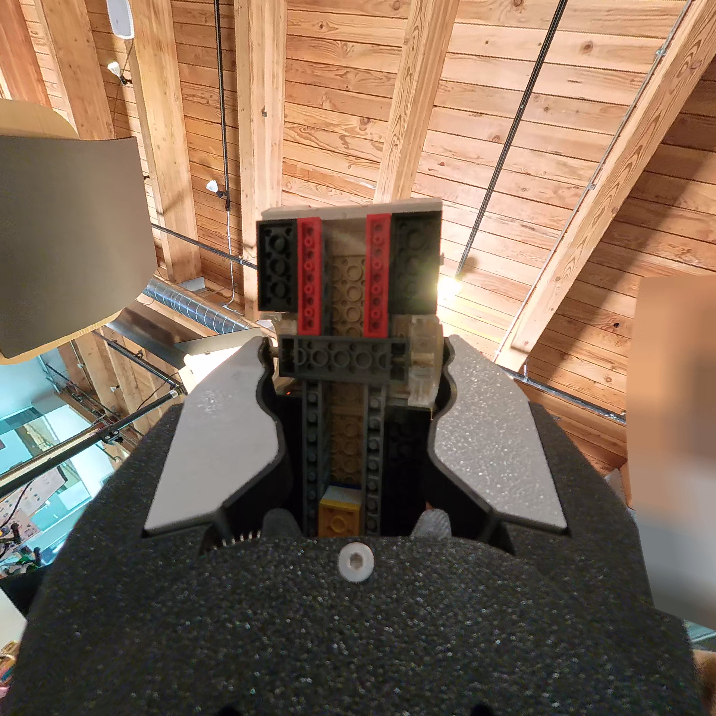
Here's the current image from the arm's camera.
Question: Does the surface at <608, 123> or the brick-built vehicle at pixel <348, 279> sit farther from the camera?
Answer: the surface at <608, 123>

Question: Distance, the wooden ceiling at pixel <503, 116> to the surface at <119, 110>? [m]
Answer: 4.07 m

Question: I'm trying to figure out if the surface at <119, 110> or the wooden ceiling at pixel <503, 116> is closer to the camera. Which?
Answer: the wooden ceiling at pixel <503, 116>

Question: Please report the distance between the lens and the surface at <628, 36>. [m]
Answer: 1.52 m

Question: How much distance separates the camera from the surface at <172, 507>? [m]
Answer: 0.06 m

